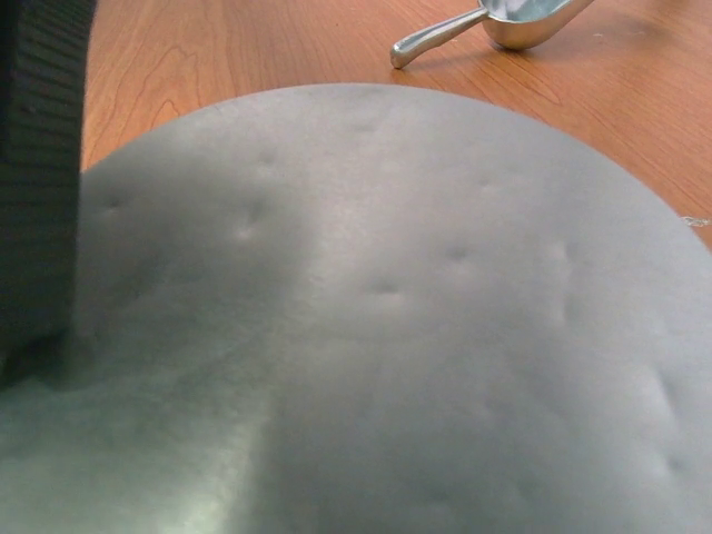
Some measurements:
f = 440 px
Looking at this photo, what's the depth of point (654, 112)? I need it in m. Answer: 0.224 m
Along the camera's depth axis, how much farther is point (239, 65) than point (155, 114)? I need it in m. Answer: 0.047 m
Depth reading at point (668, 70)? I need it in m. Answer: 0.265 m
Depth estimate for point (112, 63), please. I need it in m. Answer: 0.266 m
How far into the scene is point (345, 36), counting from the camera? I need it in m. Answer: 0.306 m
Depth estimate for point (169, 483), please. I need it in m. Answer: 0.034 m
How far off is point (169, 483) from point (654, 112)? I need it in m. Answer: 0.273 m
